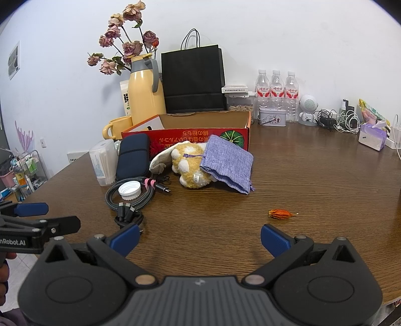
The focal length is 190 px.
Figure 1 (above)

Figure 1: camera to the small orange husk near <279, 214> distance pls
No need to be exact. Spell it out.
Twenty-three centimetres
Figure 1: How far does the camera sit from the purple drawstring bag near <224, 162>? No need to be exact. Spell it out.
Thirty-one centimetres
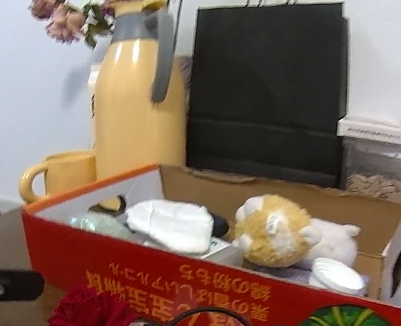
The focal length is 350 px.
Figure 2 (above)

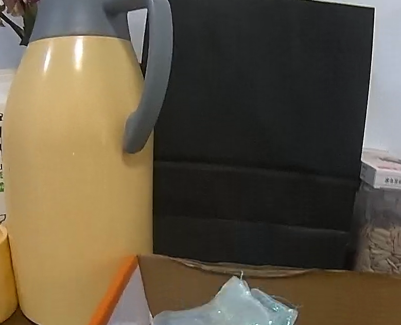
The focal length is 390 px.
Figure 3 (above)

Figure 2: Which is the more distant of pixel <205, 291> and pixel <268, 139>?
Pixel <268, 139>
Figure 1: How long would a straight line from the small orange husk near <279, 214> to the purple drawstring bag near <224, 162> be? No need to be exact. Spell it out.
Twelve centimetres
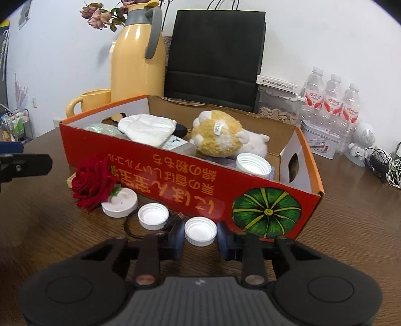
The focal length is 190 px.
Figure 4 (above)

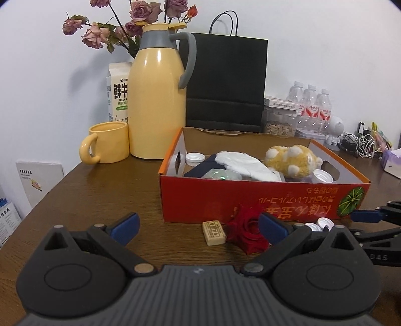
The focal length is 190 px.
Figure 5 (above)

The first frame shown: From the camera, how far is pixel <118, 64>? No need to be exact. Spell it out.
Sixty-seven centimetres
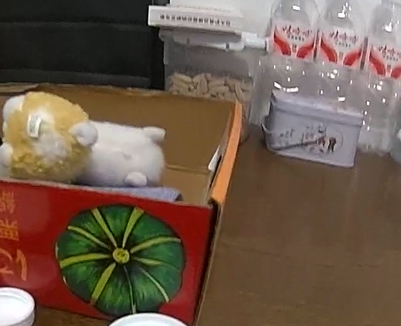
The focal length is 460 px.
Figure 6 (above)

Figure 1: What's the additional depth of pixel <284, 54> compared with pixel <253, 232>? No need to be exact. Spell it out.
Thirty-nine centimetres
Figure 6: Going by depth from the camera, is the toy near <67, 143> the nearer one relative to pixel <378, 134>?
Yes
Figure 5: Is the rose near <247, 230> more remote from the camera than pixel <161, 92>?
No
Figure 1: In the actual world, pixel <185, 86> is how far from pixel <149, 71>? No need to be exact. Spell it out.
Seventeen centimetres
